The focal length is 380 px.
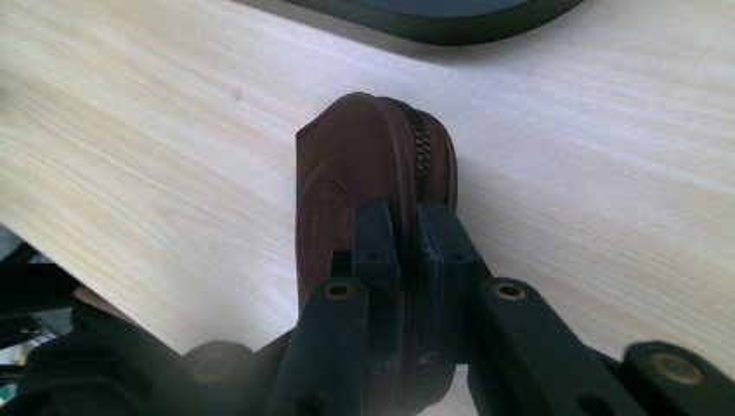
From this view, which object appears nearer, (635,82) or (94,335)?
(635,82)

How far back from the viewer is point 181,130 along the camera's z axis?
209 millimetres

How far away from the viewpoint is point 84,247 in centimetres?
23.9

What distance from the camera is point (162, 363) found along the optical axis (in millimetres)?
283

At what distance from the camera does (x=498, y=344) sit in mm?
61

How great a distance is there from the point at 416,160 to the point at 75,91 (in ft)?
0.773

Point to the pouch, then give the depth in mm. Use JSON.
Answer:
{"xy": [347, 174], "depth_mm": 146}

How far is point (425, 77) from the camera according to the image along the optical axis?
16.4cm

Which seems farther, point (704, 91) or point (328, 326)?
point (704, 91)

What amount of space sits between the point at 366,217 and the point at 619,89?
0.377 feet

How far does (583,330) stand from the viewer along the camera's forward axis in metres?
0.151

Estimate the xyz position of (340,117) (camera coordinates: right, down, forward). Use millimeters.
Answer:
(-10, -36, 151)

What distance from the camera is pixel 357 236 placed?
89 mm

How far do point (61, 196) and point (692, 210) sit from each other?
336 mm

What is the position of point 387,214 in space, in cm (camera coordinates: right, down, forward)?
(0.6, 0.2, 10.3)

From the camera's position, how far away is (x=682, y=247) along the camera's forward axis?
0.455 ft

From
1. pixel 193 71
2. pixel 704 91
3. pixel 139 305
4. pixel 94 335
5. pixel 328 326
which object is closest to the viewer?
pixel 328 326

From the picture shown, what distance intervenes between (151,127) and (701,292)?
270 millimetres
